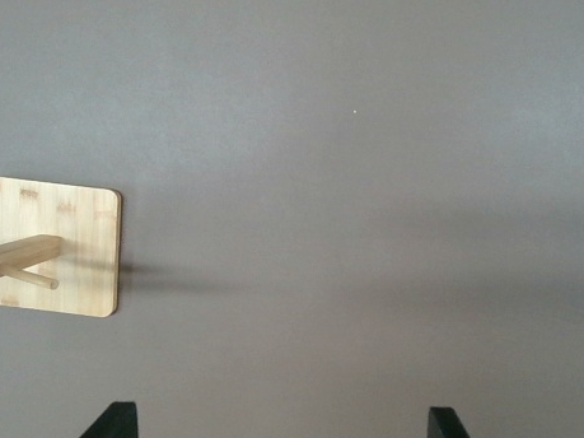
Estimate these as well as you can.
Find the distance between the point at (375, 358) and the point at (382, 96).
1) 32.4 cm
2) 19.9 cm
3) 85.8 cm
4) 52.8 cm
1
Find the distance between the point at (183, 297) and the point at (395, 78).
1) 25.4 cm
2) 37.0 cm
2
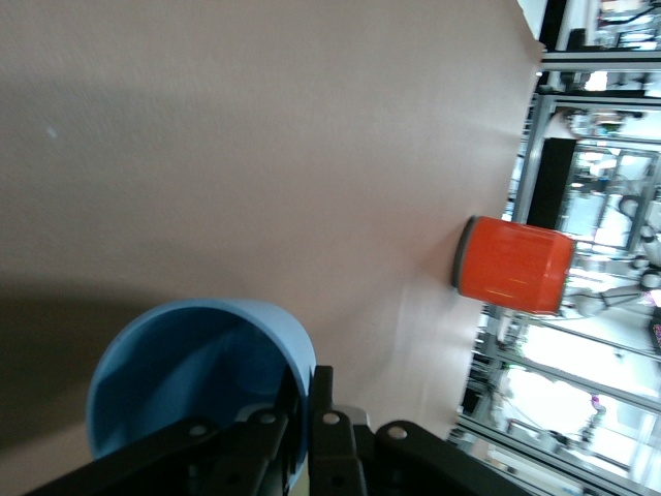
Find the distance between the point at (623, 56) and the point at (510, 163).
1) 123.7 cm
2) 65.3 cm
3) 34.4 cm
3
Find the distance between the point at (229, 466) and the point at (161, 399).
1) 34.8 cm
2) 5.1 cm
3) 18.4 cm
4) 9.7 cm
4
